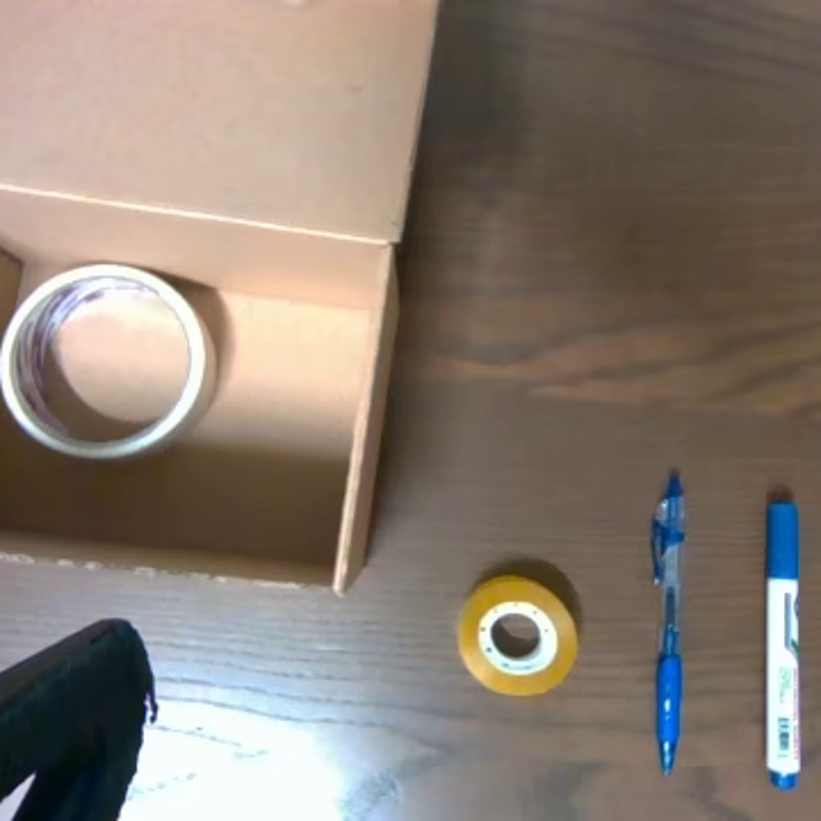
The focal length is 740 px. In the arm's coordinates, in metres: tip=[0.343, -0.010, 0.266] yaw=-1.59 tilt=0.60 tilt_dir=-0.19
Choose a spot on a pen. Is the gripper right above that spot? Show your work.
Pen: pixel (669, 527)
Spot straight below the gripper: (440, 566)
Gap right in the image ≈ 0.115 m
Gap up in the image ≈ 0.018 m
Image right, in the arm's axes = (cos(yaw), sin(yaw)) = (cos(-1.59), sin(-1.59)) = (-0.019, -1.000)
Image up, in the arm's axes = (-sin(yaw), cos(yaw)) = (1.000, -0.019)
Move = gap right × image right + gap up × image up = 0.115 × (-0.019, -1.000) + 0.018 × (1.000, -0.019) = (0.016, -0.115) m
New position = tip + move = (0.343, -0.010) + (0.016, -0.115) = (0.359, -0.125) m
Length of the move = √(0.016² + (-0.115)²) = 0.116 m
Lined up (within 0.02 m)? 0.116 ≥ 0.02, so no
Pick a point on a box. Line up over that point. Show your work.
Box: pixel (172, 137)
Spot straight below the gripper: (440, 566)
Gap right in the image ≈ -0.110 m
Gap up in the image ≈ 0.169 m
Image right, in the arm's axes = (cos(yaw), sin(yaw)) = (cos(-1.59), sin(-1.59)) = (-0.019, -1.000)
Image up, in the arm's axes = (-sin(yaw), cos(yaw)) = (1.000, -0.019)
Move = gap right × image right + gap up × image up = -0.110 × (-0.019, -1.000) + 0.169 × (1.000, -0.019) = (0.171, 0.107) m
New position = tip + move = (0.343, -0.010) + (0.171, 0.107) = (0.514, 0.097) m
Length of the move = √(0.171² + 0.107²) = 0.202 m
Lined up already (within 0.02 m)? 0.202 ≥ 0.02, so no
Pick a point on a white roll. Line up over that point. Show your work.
White roll: pixel (90, 281)
Spot straight below the gripper: (440, 566)
Gap right in the image ≈ -0.170 m
Gap up in the image ≈ 0.134 m
Image right, in the arm's axes = (cos(yaw), sin(yaw)) = (cos(-1.59), sin(-1.59)) = (-0.019, -1.000)
Image up, in the arm's axes = (-sin(yaw), cos(yaw)) = (1.000, -0.019)
Move = gap right × image right + gap up × image up = -0.170 × (-0.019, -1.000) + 0.134 × (1.000, -0.019) = (0.137, 0.167) m
New position = tip + move = (0.343, -0.010) + (0.137, 0.167) = (0.480, 0.157) m
Length of the move = √(0.137² + 0.167²) = 0.216 m
Lined up already (within 0.02 m)? 0.216 ≥ 0.02, so no
